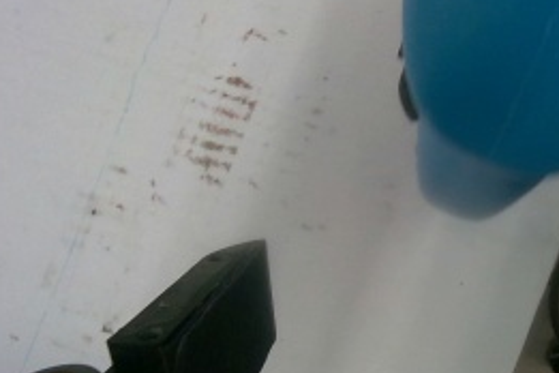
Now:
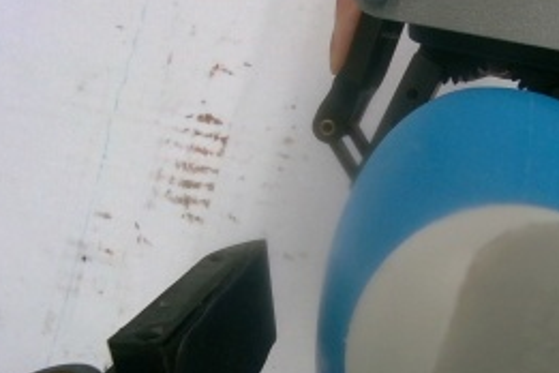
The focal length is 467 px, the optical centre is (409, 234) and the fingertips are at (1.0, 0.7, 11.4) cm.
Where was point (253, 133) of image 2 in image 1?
[282, 101]
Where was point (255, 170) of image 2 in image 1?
[281, 138]
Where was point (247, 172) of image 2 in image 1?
[272, 139]
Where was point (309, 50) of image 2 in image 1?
[346, 23]
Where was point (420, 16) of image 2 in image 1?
out of view
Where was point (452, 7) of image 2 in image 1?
out of view
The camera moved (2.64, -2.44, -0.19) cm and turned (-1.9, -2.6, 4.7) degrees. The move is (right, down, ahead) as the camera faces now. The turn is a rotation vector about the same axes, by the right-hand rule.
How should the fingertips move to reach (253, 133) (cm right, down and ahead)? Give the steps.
Same point in image 1: (282, 101)
Lens distortion: small
Corrected for the turn = (282, 101) rotated by (1.9, 2.6, -4.7) degrees = (292, 96)
Disparity in x = 292 - 253 = 39 px
Pixels from centre = 292 - 409 = -117 px
Depth = (focal length * move right - pixels from centre * move ahead) / disparity = (467 * 2.64 - (-117) * (-0.19)) / 39 = (1232.88 - 22.23) / 39 = 1210.65 / 39 = 31.0 cm
Right of the camera = (x - centre x) * depth / focal length = (253 - 409) * 31.0 / 467 = -10.4 cm
Down from the camera = (y - centre y) * depth / focal length = (133 - 234) * 31.0 / 467 = -6.7 cm
Offset = (right, down, depth) - fingertips = (-10.4, -6.7, 31.0) - (1.0, 0.7, 11.4) = (-11.4, -7.4, 19.6) cm
If I closed now, would that point be between the fingertips? no
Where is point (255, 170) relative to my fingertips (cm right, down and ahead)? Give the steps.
Same point in image 1: (281, 138)
Lens distortion: small
Corrected for the turn = (281, 138) rotated by (1.9, 2.6, -4.7) degrees = (295, 133)
Disparity in x = 295 - 255 = 40 px
Pixels from centre = 295 - 409 = -114 px
Depth = (focal length * move right - pixels from centre * move ahead) / disparity = (467 * 2.64 - (-114) * (-0.19)) / 40 = (1232.88 - 21.66) / 40 = 1211.22 / 40 = 30.3 cm
Right of the camera = (x - centre x) * depth / focal length = (255 - 409) * 30.3 / 467 = -10.0 cm
Down from the camera = (y - centre y) * depth / focal length = (170 - 234) * 30.3 / 467 = -4.2 cm
Offset = (right, down, depth) - fingertips = (-10.0, -4.2, 30.3) - (1.0, 0.7, 11.4) = (-11.0, -4.9, 18.9) cm
If I closed now, would that point be between the fingertips? no
